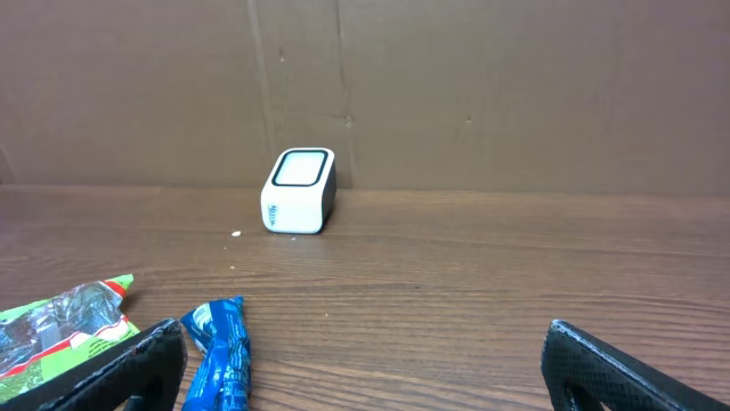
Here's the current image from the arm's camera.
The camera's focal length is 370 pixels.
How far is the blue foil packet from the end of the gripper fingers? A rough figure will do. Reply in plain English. 205mm in a straight line.
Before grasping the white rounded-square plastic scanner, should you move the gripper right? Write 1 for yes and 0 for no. 0
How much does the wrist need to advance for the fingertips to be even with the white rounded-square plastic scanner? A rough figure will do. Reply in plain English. Estimated 411mm.
